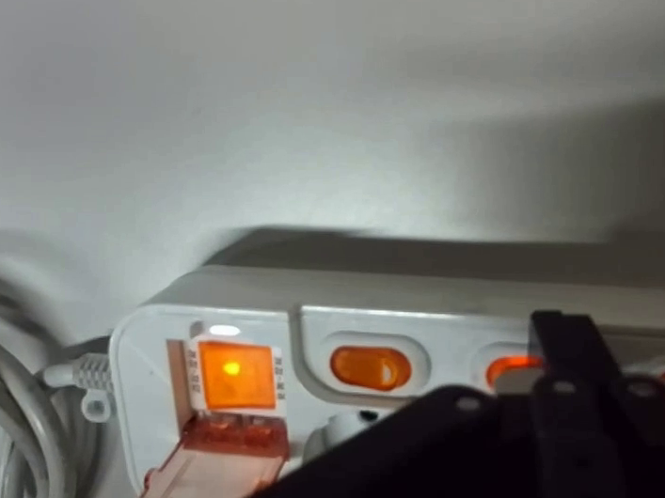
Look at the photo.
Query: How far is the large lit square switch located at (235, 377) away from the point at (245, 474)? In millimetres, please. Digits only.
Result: 26
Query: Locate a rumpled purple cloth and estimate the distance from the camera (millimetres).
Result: Not found.
